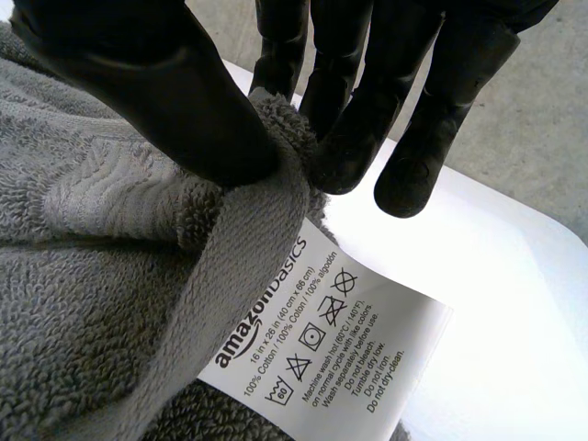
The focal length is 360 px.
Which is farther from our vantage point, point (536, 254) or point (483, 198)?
point (483, 198)

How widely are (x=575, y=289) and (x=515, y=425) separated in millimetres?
244

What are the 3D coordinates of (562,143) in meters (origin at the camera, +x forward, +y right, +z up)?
(0.554, 0.420, 0.114)

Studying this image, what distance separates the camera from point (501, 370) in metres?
0.203

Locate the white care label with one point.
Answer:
(322, 341)

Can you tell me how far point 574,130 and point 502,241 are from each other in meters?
0.308

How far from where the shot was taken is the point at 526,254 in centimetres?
37.5

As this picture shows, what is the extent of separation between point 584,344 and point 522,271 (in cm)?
8.0

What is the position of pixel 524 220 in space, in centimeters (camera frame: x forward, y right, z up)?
(49.9, 32.4, -0.3)

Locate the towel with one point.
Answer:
(93, 304)

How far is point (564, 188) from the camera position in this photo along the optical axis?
1.886ft

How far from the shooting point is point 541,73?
1.740 feet

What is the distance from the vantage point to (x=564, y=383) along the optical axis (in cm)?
21.7

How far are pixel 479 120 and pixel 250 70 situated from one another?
1.352 feet

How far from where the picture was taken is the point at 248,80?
62.1 cm

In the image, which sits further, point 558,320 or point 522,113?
point 522,113

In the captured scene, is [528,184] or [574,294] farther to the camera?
[528,184]

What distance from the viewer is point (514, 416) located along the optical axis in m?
0.179

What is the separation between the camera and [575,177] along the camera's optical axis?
56.5 centimetres
